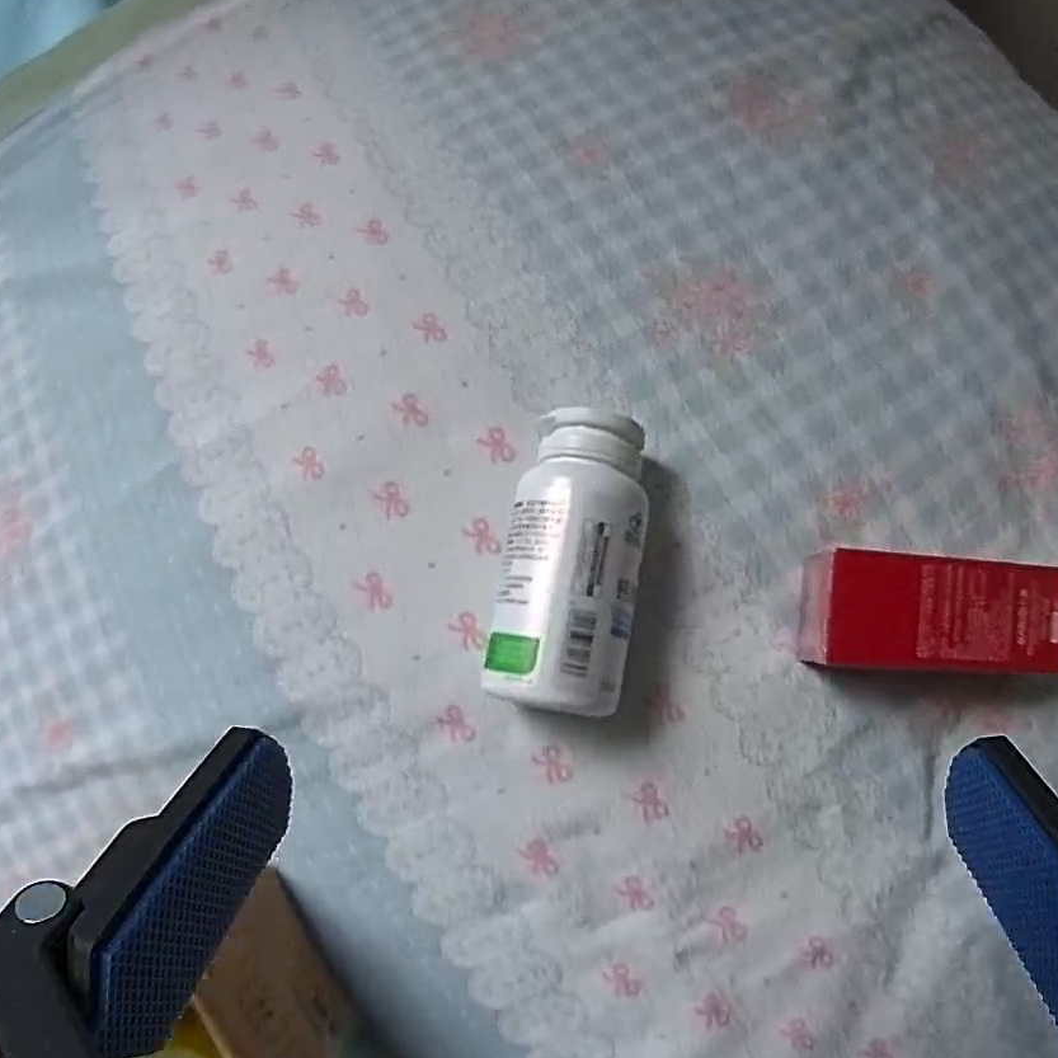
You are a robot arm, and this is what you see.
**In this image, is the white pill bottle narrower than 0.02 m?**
no

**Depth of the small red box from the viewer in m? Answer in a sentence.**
The depth is 0.256 m.

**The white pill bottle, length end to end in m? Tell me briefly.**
0.104 m.

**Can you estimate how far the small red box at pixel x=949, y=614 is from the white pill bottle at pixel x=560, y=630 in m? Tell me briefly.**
About 0.135 m apart.

